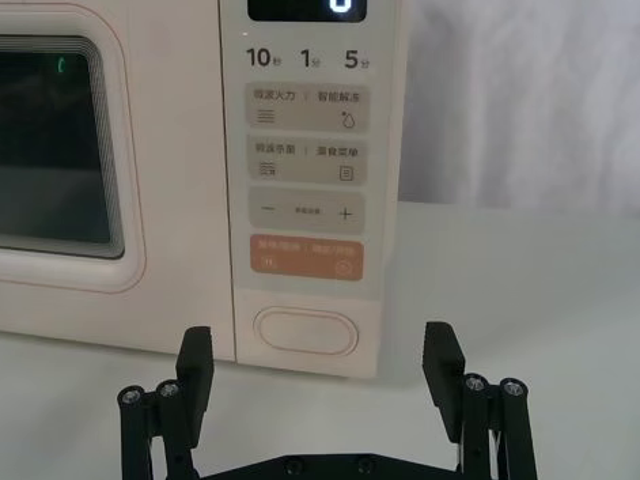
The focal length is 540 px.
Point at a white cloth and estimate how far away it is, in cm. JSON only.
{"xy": [570, 57], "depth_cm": 55.8}
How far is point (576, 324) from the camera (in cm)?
36.6
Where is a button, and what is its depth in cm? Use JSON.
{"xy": [288, 329], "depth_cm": 29.3}
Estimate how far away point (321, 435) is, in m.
0.279
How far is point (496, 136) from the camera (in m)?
0.598
